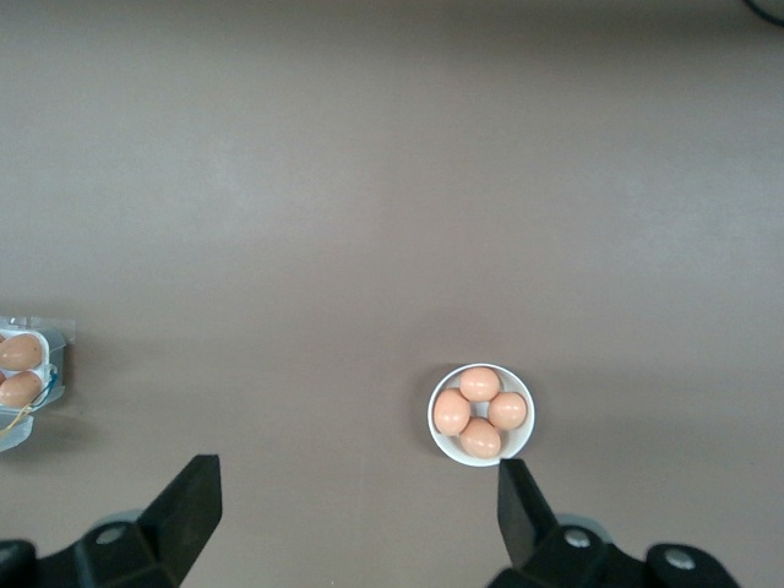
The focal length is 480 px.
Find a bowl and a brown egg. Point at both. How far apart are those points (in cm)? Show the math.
Bowl: at (512, 440), depth ≈ 53.6 cm
Brown egg: at (20, 388), depth ≈ 54.7 cm
Offset across the image ≈ 57.2 cm
Depth offset = 54.7 − 53.6 = 1.1 cm
Straight-line distance = √(offset across the image² + depth offset²) = √(57.2² + 1.1²) = 57.2 cm
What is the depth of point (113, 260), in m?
0.58
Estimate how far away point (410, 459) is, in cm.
58.6
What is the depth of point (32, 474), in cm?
60.8
